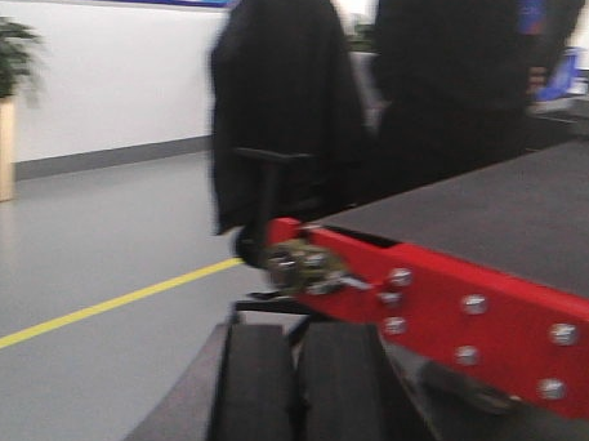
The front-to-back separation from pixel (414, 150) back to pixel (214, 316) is 0.58 meters.
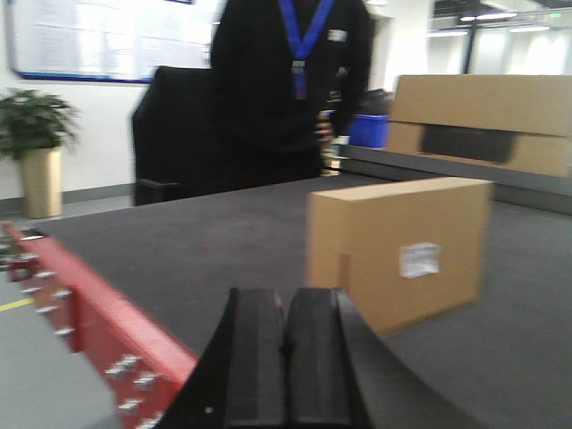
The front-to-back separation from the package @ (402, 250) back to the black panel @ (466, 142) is 0.71 meters.
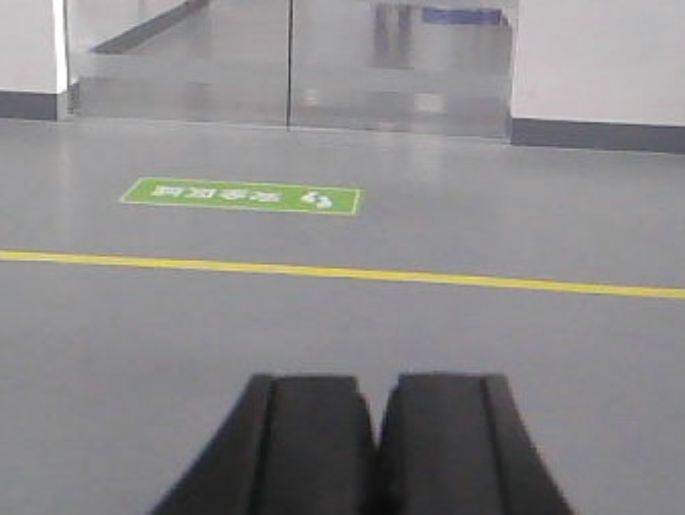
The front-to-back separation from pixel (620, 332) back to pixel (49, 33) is 1.47 meters.
